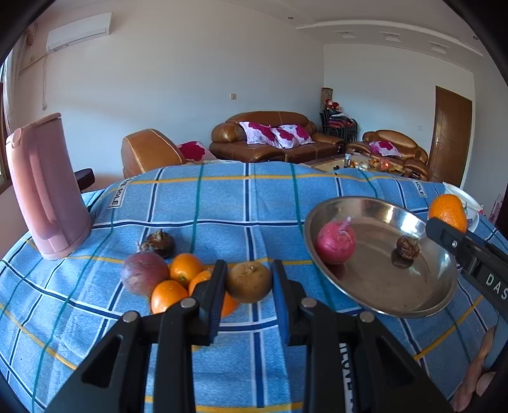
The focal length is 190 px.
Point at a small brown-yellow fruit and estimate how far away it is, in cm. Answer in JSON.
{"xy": [249, 280], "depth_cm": 10.1}
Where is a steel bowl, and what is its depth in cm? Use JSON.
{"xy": [399, 293], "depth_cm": 16.6}
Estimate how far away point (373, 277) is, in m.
0.193
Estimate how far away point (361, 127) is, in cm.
331.5
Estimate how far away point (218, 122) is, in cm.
248.3
